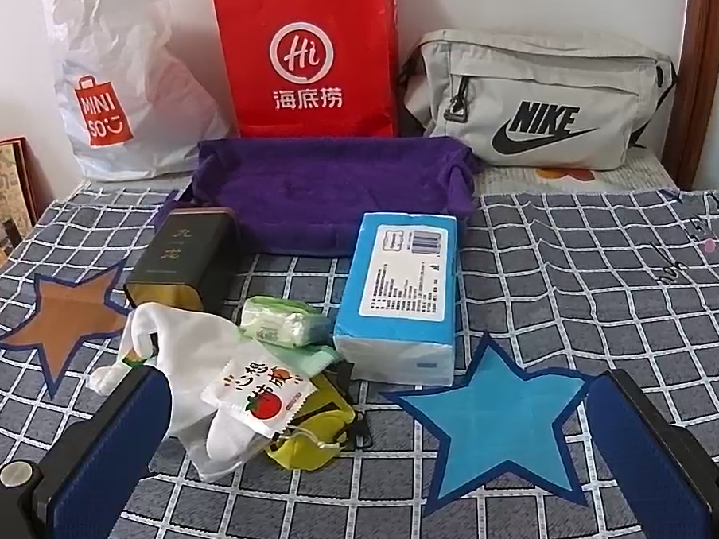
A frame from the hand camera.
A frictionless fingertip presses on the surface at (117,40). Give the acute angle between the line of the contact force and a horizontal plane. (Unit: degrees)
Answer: 8°.
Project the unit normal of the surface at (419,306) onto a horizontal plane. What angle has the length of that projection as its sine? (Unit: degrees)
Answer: 2°.
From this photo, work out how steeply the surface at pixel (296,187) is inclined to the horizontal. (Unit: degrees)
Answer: 4°.
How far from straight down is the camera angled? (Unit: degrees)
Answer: 49°.
